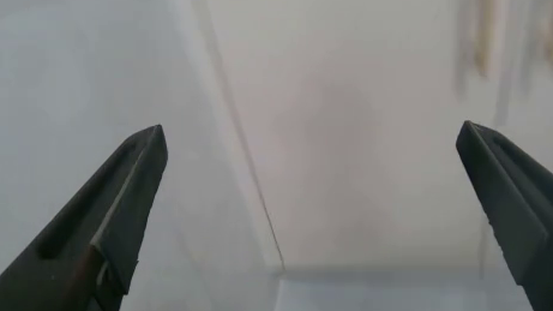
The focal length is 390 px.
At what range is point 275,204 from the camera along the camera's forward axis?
2.385 feet

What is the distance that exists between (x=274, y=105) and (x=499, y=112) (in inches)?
12.82

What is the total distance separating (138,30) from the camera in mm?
486

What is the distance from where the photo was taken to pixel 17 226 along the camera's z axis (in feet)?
1.11

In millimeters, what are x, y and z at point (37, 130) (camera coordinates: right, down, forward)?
(-218, -23, 362)

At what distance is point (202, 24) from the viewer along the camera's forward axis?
1.778 feet

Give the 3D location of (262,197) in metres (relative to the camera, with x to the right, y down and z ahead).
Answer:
(-0.027, 0.076, 0.722)

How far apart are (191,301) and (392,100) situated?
405 millimetres

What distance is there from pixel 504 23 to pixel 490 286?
1.981 ft

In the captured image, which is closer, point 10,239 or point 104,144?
point 10,239

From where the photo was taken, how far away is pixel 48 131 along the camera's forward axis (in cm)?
37.2

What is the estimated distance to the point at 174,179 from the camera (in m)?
0.52

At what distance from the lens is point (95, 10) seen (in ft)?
1.41

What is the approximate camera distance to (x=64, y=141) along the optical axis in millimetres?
387

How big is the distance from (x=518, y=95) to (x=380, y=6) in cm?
23.3

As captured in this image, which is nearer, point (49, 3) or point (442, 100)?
point (49, 3)

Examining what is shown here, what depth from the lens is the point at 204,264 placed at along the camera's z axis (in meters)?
0.59

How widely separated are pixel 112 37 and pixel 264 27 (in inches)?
7.55

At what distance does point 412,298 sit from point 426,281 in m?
0.05

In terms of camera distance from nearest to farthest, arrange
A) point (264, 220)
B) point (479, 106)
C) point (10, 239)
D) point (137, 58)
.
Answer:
point (10, 239) < point (137, 58) < point (479, 106) < point (264, 220)

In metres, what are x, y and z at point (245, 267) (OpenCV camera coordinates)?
(-0.058, 0.206, 0.731)

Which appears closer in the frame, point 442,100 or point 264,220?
point 442,100

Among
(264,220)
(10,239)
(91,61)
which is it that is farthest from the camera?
(264,220)
